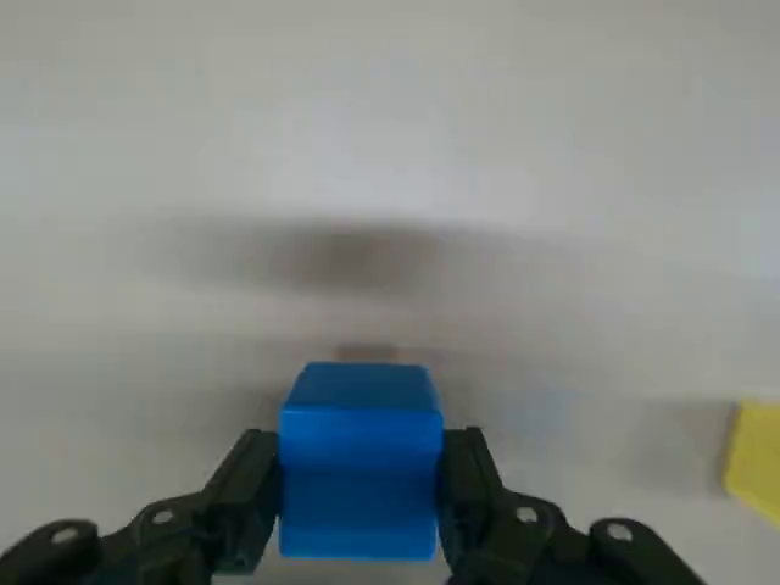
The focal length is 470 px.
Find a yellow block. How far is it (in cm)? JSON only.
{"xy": [751, 478], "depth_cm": 22.8}
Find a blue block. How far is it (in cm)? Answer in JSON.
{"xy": [361, 425], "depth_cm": 12.3}
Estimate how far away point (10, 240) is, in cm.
21.5
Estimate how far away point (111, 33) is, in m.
0.20
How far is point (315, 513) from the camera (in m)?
0.12
